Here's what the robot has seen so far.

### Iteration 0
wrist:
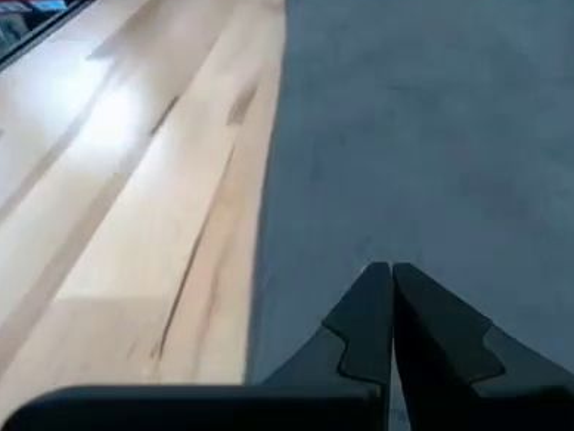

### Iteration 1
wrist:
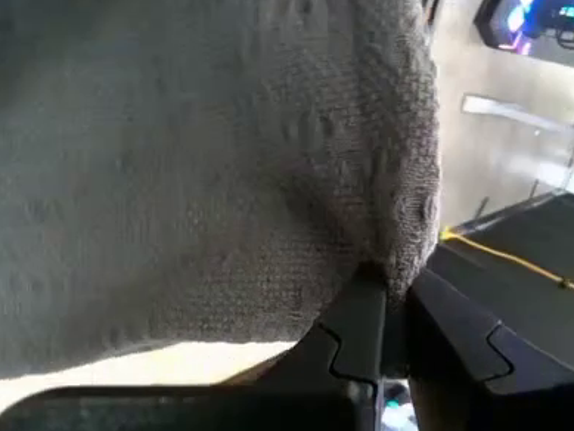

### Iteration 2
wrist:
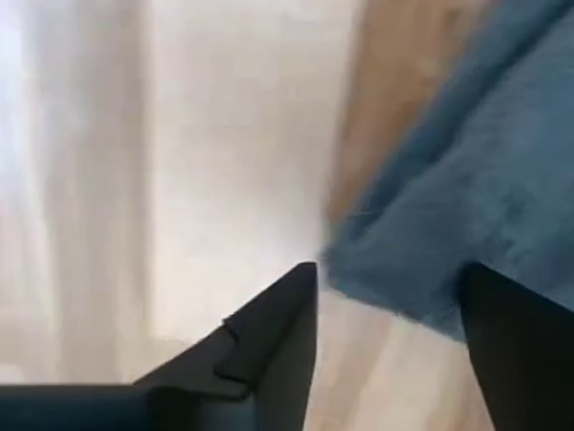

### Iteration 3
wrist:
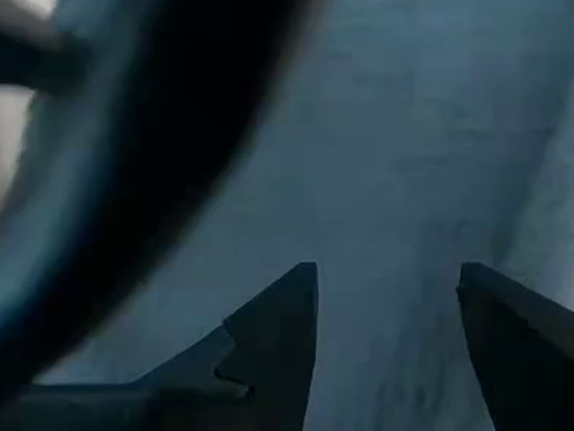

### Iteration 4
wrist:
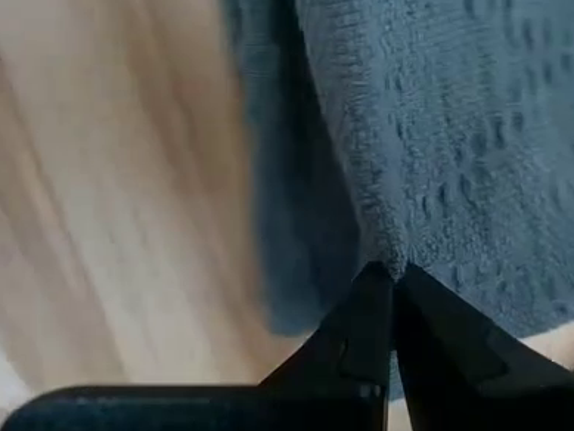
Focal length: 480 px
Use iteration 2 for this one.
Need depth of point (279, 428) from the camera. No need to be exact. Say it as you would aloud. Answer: seven centimetres
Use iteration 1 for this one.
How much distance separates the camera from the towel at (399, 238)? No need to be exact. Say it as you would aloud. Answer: ten centimetres
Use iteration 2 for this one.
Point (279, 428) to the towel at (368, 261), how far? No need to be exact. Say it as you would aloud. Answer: six centimetres
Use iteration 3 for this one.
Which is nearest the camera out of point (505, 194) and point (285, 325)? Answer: point (285, 325)
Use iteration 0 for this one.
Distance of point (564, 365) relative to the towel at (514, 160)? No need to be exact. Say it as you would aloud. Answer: ten centimetres
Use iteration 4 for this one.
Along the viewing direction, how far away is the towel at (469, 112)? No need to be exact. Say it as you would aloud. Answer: thirteen centimetres
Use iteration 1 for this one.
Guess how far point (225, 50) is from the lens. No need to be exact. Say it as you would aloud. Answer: twelve centimetres
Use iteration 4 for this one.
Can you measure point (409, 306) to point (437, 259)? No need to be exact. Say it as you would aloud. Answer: six centimetres
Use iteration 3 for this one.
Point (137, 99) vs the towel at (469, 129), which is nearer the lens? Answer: the towel at (469, 129)
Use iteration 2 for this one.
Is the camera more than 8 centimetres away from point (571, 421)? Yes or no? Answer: no
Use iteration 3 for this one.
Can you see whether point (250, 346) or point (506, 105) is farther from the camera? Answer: point (506, 105)
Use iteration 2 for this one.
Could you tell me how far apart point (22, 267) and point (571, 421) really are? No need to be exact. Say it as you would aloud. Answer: fourteen centimetres
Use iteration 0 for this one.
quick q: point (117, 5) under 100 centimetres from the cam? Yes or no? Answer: yes
